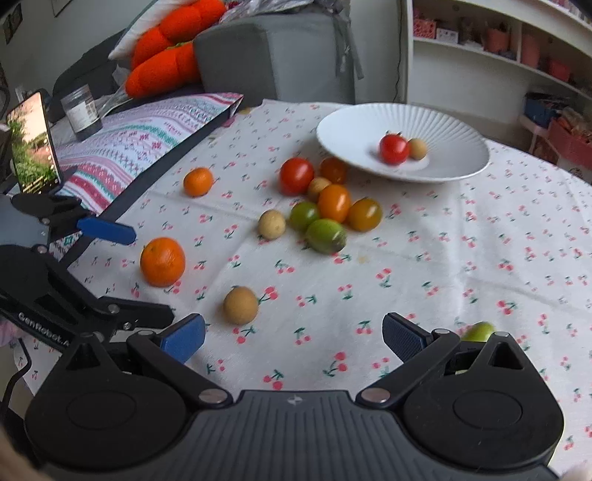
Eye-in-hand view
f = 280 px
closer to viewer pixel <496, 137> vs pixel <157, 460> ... pixel <157, 460>
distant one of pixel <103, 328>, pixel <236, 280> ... pixel <236, 280>
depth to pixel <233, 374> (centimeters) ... 17.1
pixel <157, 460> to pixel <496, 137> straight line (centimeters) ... 159.2
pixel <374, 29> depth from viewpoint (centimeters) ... 88.4
